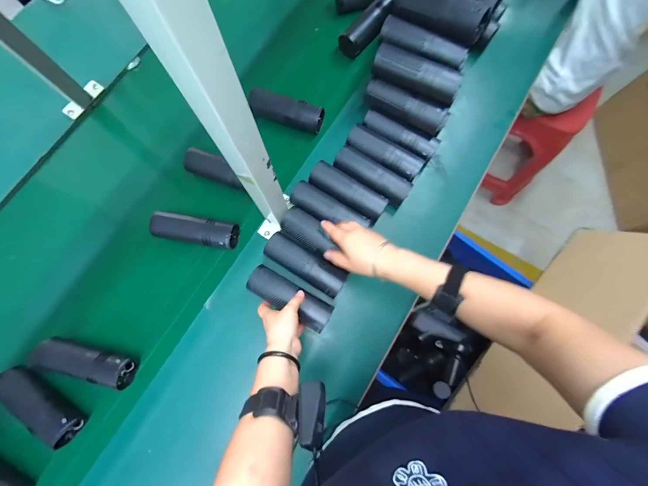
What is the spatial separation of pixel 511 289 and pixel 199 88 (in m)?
0.419

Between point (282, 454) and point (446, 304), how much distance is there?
27.4 centimetres

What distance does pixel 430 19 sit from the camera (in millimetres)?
528

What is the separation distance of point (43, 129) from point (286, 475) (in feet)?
3.877

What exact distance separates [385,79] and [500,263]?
0.719m

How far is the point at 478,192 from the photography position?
1381 millimetres

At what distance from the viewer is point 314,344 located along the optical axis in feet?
1.865

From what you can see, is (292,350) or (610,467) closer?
(610,467)

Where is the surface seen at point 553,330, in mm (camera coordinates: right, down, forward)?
(260, 99, 338)

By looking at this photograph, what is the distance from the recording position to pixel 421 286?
424 millimetres

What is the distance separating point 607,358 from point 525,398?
38.6cm

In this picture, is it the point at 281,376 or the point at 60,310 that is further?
the point at 60,310

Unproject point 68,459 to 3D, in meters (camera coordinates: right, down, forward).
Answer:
(-0.454, 0.383, 0.530)

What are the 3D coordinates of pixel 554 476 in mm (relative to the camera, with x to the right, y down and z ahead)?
(149, 150, 192)

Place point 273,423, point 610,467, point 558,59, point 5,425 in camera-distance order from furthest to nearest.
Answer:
point 558,59 > point 5,425 > point 273,423 > point 610,467

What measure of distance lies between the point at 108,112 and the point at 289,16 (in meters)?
0.524

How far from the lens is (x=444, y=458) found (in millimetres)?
225

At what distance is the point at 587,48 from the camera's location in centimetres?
80.0

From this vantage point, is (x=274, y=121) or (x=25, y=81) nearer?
(x=274, y=121)

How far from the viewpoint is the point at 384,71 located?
565 millimetres

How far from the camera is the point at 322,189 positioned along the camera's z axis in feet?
1.970

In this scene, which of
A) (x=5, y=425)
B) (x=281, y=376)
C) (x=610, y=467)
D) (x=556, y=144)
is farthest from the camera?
(x=556, y=144)

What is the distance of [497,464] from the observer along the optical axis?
0.209 m
